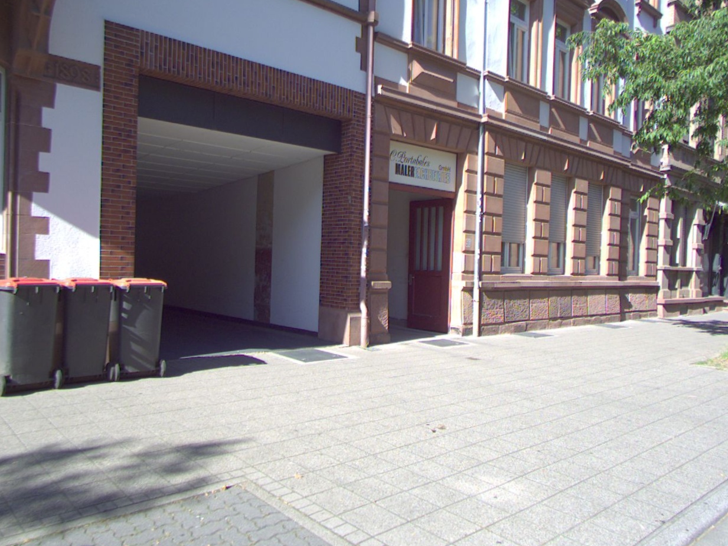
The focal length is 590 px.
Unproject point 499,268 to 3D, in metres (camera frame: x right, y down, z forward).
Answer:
(2.73, -0.09, 12.17)

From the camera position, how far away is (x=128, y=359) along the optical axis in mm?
6153

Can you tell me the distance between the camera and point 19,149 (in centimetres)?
601

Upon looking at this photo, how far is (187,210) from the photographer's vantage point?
13764mm

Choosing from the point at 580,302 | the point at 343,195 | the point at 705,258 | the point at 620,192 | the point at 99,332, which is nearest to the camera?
the point at 99,332

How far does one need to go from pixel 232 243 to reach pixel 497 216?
5.49 metres

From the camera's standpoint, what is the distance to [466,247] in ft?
38.0

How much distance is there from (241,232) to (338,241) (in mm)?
3269

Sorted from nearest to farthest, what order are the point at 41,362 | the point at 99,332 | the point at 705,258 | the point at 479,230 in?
the point at 41,362 → the point at 99,332 → the point at 479,230 → the point at 705,258

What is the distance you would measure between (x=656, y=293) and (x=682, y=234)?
9.19 ft

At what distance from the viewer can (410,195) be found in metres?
12.7

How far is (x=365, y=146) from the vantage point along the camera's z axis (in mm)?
9500

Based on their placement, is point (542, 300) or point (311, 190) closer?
point (311, 190)

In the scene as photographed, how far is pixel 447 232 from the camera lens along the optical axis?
11807 mm

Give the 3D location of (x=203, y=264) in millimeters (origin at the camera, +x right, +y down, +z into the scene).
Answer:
(-3684, -199, 13168)

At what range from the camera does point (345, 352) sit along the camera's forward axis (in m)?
8.47

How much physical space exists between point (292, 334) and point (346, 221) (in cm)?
206

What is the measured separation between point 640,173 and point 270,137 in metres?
12.4

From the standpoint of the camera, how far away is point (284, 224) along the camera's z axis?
11.0 metres

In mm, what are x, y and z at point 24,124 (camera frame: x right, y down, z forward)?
(-3662, -1541, 6026)

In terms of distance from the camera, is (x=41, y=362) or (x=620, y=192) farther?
(x=620, y=192)

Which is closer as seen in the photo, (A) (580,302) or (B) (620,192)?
(A) (580,302)

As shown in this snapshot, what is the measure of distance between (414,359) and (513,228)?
18.6 ft
